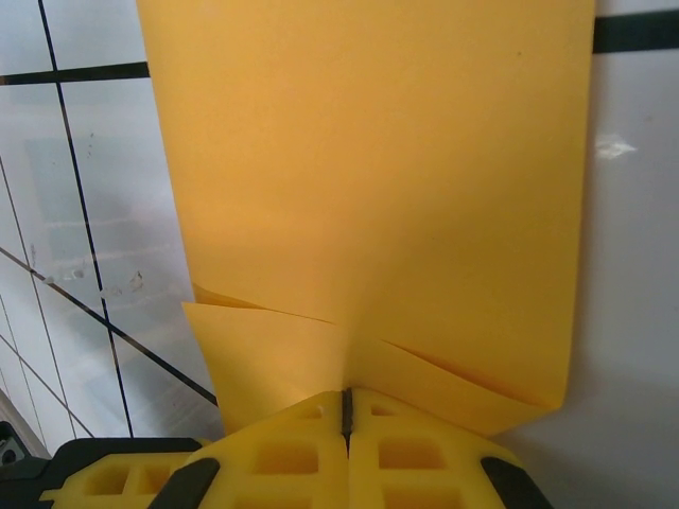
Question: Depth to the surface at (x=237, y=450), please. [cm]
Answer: ~6.5 centimetres

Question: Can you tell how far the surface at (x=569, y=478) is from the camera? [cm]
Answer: ~6.7 centimetres

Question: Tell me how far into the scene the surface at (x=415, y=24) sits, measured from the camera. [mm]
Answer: ~61 millimetres

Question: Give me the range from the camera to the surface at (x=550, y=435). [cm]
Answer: ~6.7 centimetres

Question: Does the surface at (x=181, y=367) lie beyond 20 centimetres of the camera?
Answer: No

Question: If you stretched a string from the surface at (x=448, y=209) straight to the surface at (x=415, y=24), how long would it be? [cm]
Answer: ~2.8 centimetres

